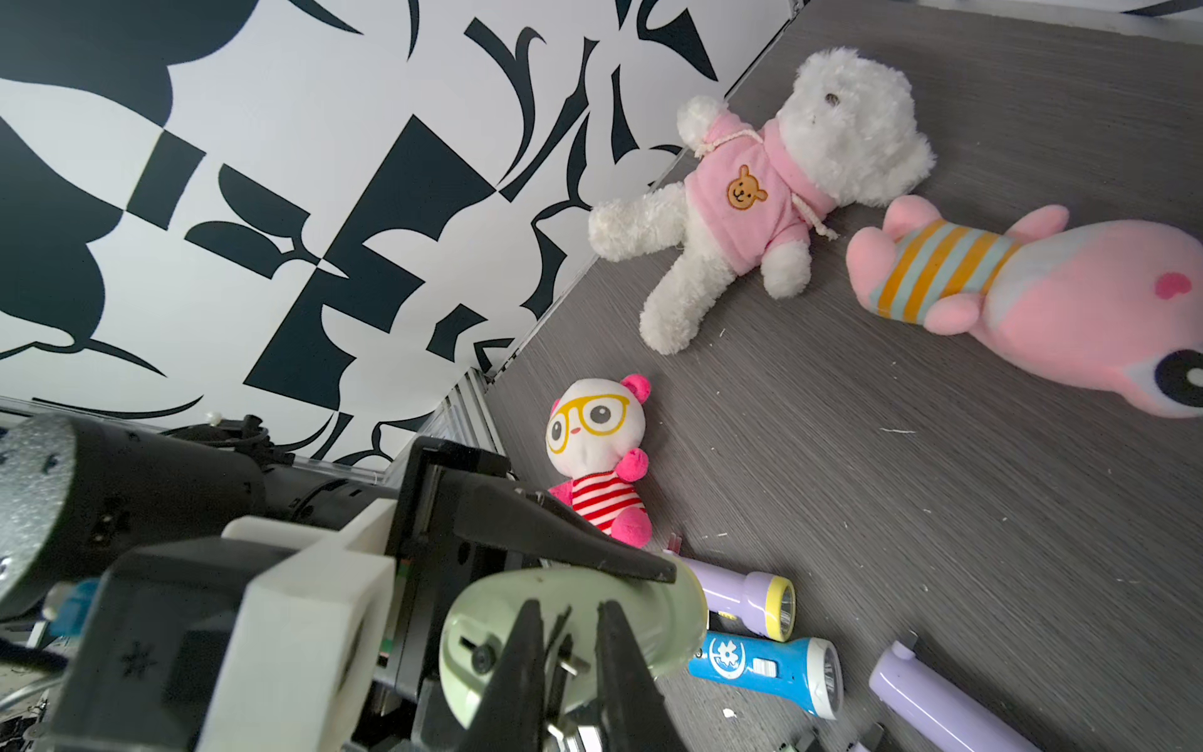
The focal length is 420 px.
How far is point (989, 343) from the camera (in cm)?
30.0
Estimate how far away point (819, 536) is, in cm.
36.6
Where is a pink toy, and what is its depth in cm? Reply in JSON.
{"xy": [925, 264], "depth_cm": 31.6}
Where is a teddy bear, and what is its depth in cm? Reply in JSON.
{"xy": [841, 150], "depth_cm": 36.9}
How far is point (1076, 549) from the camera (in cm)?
27.7
